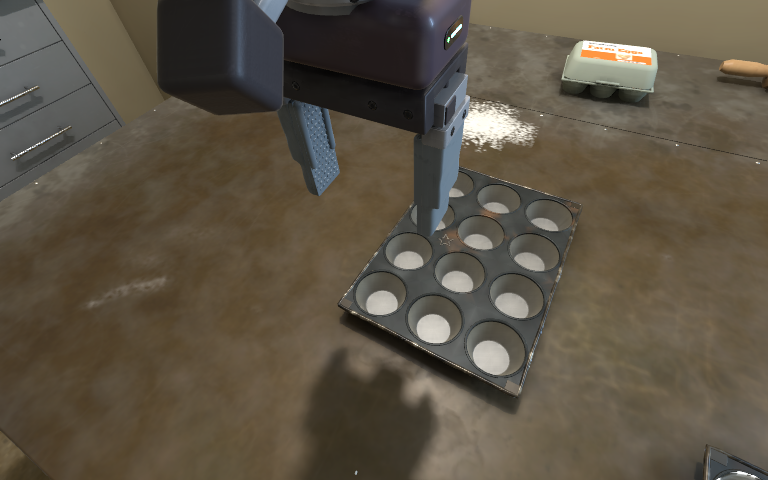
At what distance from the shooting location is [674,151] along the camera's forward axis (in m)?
0.602

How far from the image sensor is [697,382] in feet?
1.225

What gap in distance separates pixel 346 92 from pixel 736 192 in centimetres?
64.7

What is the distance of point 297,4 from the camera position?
5.56 inches

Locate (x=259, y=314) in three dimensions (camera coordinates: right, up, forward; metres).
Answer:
(-0.151, -0.091, 0.448)

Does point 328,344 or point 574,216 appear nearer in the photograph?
point 328,344

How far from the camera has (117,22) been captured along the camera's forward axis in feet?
5.995

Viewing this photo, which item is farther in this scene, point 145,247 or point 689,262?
point 145,247

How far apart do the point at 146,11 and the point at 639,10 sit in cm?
195.6

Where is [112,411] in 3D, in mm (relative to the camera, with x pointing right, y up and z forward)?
(-283, -178, 384)

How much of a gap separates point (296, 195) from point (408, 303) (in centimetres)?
27.3

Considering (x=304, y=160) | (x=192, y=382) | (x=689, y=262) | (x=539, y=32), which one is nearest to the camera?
(x=304, y=160)

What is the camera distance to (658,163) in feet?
1.921

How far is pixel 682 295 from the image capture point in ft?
1.431

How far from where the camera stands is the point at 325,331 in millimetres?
429

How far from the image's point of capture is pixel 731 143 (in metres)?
0.608

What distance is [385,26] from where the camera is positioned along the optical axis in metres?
0.134

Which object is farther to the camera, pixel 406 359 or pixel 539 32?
pixel 539 32

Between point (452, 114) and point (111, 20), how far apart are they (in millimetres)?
2357

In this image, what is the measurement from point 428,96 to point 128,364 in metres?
0.451

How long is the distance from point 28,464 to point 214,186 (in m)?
1.165

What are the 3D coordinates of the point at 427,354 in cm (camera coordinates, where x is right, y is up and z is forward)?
(4.8, -12.6, 40.6)

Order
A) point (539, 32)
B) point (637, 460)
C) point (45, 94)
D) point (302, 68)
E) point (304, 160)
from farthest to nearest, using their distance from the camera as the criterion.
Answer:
point (45, 94) > point (539, 32) > point (637, 460) > point (304, 160) > point (302, 68)
